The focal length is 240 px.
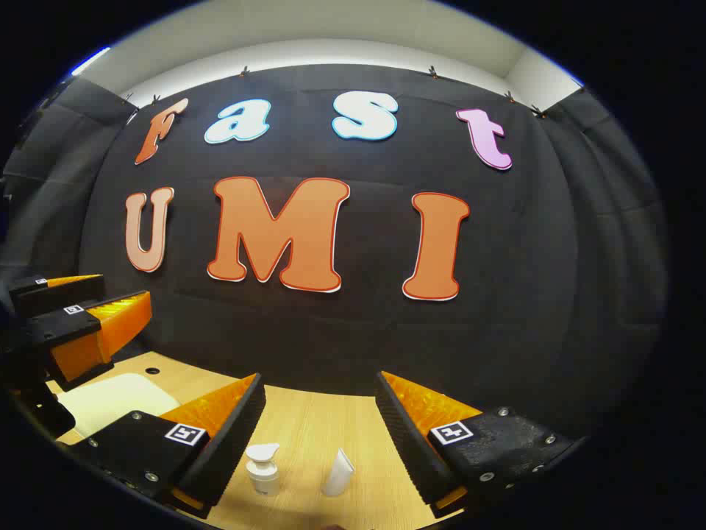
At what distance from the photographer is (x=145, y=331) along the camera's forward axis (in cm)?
57.4

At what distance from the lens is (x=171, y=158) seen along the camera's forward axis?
1.839ft

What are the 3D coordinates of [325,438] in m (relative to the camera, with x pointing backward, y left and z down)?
(-0.420, 0.045, 0.468)

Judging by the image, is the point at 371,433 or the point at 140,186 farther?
the point at 140,186

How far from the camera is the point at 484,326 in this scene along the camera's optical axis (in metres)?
0.616

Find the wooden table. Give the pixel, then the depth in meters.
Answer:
[307, 419], 0.490 meters

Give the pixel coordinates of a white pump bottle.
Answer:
(264, 467)

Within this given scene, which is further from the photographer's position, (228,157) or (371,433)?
(228,157)

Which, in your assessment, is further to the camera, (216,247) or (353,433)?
(216,247)

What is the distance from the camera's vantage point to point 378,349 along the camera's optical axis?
609mm

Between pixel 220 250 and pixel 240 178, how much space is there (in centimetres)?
23.7

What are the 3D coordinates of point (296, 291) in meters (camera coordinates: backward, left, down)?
(-0.578, 0.142, 0.075)

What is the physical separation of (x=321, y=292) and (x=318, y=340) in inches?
5.99

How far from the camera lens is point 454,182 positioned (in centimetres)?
59.6

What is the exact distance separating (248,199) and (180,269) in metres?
0.314

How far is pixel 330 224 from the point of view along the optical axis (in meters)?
0.570

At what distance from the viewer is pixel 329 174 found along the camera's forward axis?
0.578 metres

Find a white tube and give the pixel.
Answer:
[338, 472]

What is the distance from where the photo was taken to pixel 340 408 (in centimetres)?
57.0

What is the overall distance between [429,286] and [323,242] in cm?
30.1
